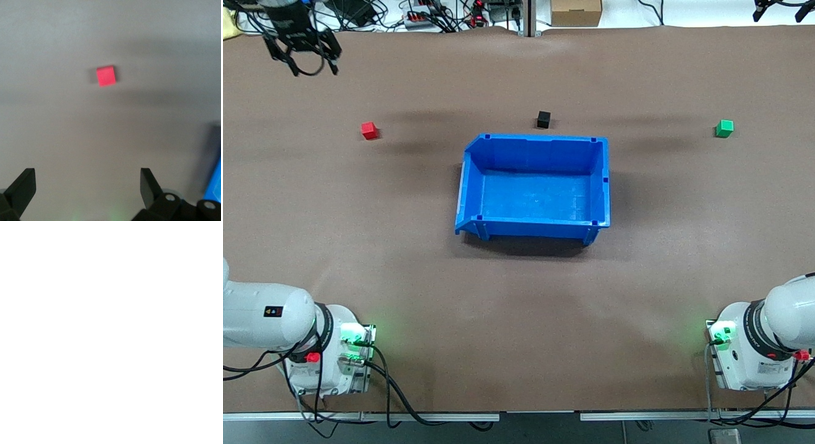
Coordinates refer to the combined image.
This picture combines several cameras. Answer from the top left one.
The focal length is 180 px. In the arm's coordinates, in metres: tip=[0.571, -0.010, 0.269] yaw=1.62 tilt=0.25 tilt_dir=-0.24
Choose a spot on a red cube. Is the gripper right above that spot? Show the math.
Red cube: pixel (106, 76)
Spot straight below the gripper: (102, 102)
Error right in the image ~ 0.009 m
Error up in the image ~ 0.065 m
Image right, in the arm's axes = (cos(yaw), sin(yaw)) = (cos(1.62), sin(1.62)) = (-0.049, 0.999)
Image up, in the arm's axes = (-sin(yaw), cos(yaw)) = (-0.999, -0.049)
Move = error right * image right + error up * image up = 0.009 * (-0.049, 0.999) + 0.065 * (-0.999, -0.049) = (-0.065, 0.006) m
Goal = tip + move = (0.571, -0.010) + (-0.065, 0.006) = (0.506, -0.004) m
Distance to move = sqrt((-0.065)**2 + 0.006**2) = 0.065 m
Lined up (within 0.02 m)? 0.065 >= 0.02, so no
